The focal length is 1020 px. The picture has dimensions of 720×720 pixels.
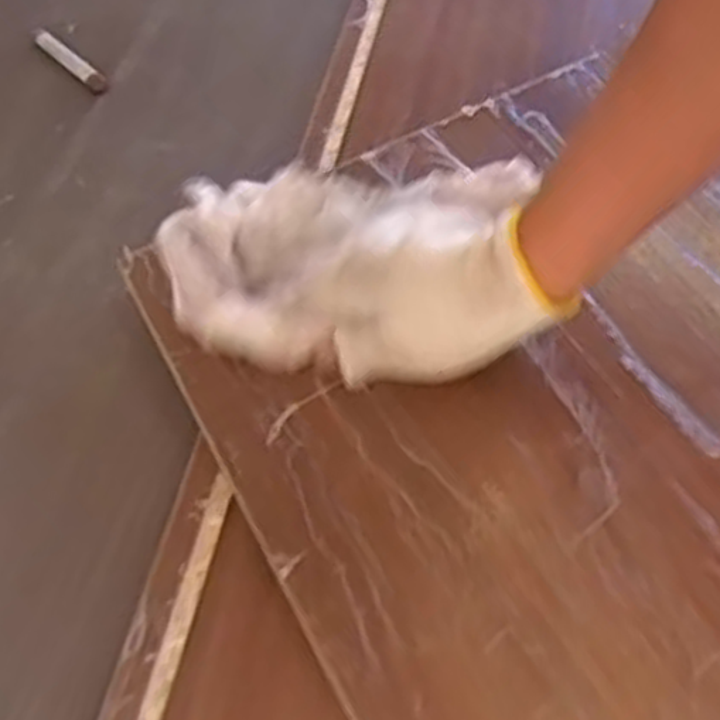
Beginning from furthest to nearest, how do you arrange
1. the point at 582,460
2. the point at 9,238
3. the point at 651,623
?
the point at 9,238, the point at 582,460, the point at 651,623

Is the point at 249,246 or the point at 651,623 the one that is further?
the point at 249,246

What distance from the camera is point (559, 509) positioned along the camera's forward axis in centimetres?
50.4

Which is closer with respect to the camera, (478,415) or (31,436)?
(478,415)

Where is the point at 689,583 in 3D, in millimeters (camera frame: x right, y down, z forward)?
(152, 102, 475)

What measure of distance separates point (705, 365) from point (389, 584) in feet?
0.661

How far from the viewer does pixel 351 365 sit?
0.547 m

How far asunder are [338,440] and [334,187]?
0.168m

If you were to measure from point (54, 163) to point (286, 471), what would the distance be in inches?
13.48

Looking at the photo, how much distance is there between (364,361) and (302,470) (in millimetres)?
62

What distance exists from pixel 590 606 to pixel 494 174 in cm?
26.6

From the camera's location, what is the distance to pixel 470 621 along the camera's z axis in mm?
481

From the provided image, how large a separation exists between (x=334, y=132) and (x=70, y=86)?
0.737ft

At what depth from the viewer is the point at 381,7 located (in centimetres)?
80.9

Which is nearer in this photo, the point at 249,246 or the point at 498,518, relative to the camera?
the point at 498,518

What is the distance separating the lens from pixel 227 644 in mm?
512

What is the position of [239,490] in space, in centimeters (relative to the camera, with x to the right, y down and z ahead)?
(-5.8, 6.3, 54.0)

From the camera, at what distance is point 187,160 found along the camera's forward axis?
0.766m

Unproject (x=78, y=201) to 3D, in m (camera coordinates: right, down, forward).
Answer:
(-0.194, -0.112, 0.734)

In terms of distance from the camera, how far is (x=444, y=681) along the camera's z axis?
0.467 metres

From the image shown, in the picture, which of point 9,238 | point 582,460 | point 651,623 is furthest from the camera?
point 9,238

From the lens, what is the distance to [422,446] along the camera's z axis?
541 mm

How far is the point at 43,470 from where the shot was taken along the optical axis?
600 millimetres
